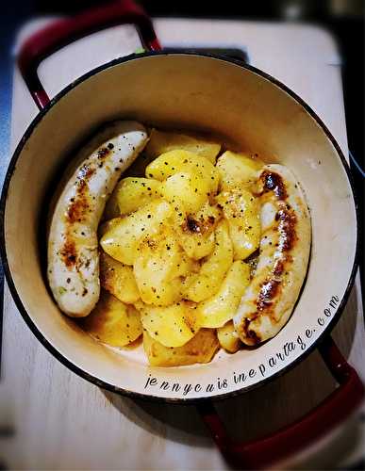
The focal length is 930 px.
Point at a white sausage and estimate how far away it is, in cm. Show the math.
Position in the image: (87, 215)
Edges: (60, 309), (119, 121)
Span in the image = √((119 - 60)² + (309 - 121)²) = 197 px
True span ≈ 14.0 cm
Distance = focal length × true span / span in the image = 930 × 14.0 / 197 = 66.1 cm
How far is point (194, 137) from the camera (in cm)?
73.6
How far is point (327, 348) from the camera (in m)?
0.63
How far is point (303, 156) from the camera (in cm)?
69.8
